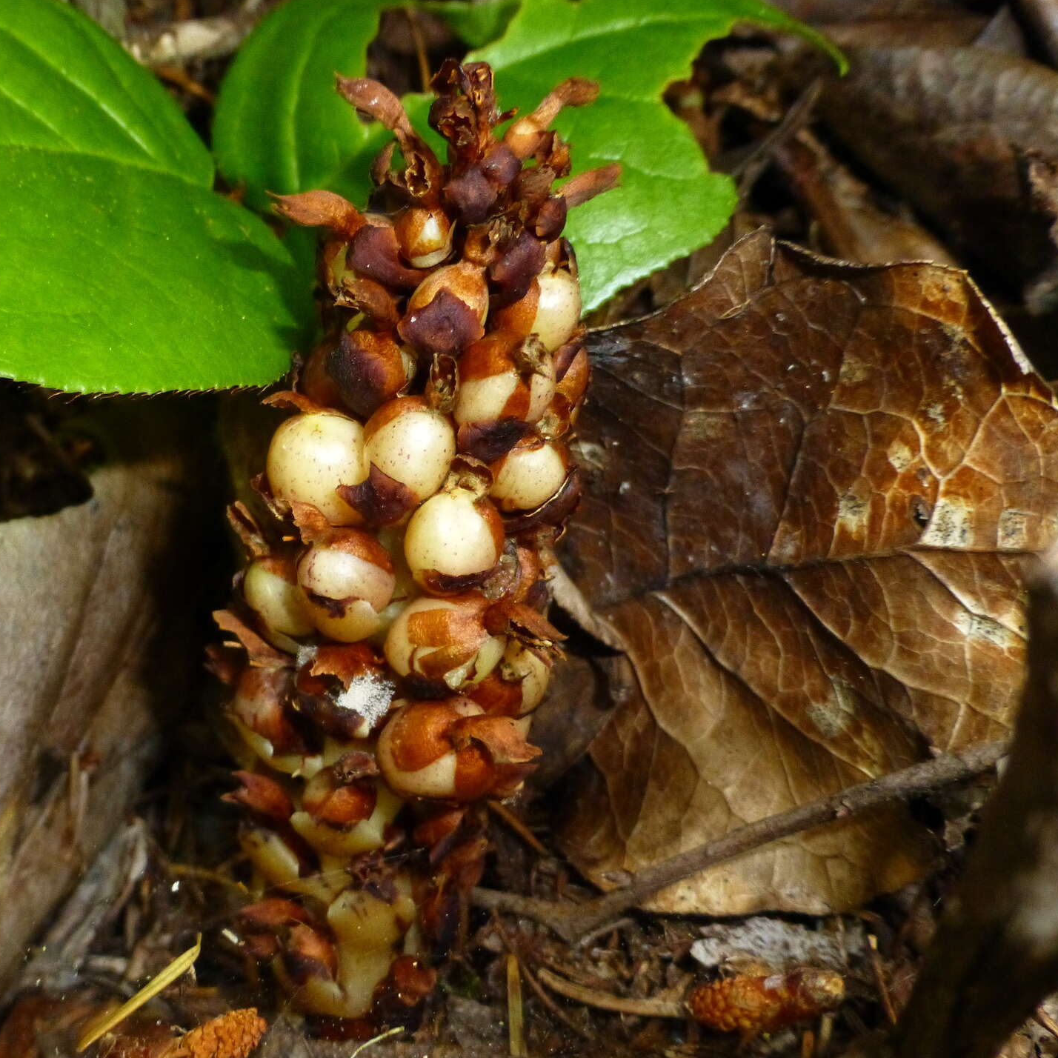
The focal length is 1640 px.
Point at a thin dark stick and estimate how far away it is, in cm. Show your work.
Pixel: (742, 842)
Edges: (478, 905), (1006, 746)
Size in pixels = √((1006 - 478)² + (905 - 746)²) = 551 px
Physical size ≈ 7.1 cm
Distance = focal length × physical size / size in pixels = 1640 × 7.1 / 551 = 21.1 cm
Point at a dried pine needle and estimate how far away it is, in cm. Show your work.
Pixel: (139, 998)
Edges: (75, 1049), (198, 949)
Size in pixels = √((198 - 75)² + (1049 - 949)²) = 159 px
Physical size ≈ 2.1 cm
Distance = focal length × physical size / size in pixels = 1640 × 2.1 / 159 = 21.7 cm
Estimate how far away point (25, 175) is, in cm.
19.9
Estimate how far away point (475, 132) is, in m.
0.177
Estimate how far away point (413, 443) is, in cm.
17.8
